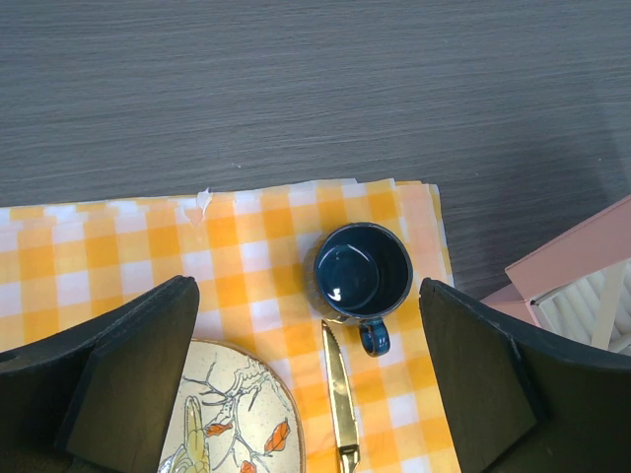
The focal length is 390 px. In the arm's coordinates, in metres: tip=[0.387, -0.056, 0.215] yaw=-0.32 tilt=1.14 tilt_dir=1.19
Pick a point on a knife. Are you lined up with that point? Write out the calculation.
Knife: pixel (345, 424)
Spot straight below the gripper: (278, 316)
Gap right in the picture ≈ 0.058 m
Gap up in the picture ≈ -0.088 m
Picture right, in the arm's axes = (cos(yaw), sin(yaw)) = (cos(-0.32), sin(-0.32)) = (0.949, -0.315)
Picture up, in the arm's axes = (-sin(yaw), cos(yaw)) = (0.315, 0.949)
Move = gap right * picture right + gap up * picture up = 0.058 * (0.949, -0.315) + (-0.088) * (0.315, 0.949) = (0.027, -0.102) m
Goal = tip + move = (0.387, -0.056) + (0.027, -0.102) = (0.414, -0.158) m
Distance to move = sqrt(0.027^2 + (-0.102)^2) = 0.106 m
Lined up (within 0.02 m)? 0.106 >= 0.02, so no
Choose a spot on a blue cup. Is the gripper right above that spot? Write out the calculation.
Blue cup: pixel (362, 266)
Spot straight below the gripper: (278, 316)
Gap right in the picture ≈ 0.073 m
Gap up in the picture ≈ 0.044 m
Picture right, in the arm's axes = (cos(yaw), sin(yaw)) = (cos(-0.32), sin(-0.32)) = (0.949, -0.315)
Picture up, in the arm's axes = (-sin(yaw), cos(yaw)) = (0.315, 0.949)
Move = gap right * picture right + gap up * picture up = 0.073 * (0.949, -0.315) + 0.044 * (0.315, 0.949) = (0.083, 0.019) m
Goal = tip + move = (0.387, -0.056) + (0.083, 0.019) = (0.470, -0.037) m
Distance to move = sqrt(0.083^2 + 0.019^2) = 0.085 m
Lined up (within 0.02 m)? 0.085 >= 0.02, so no
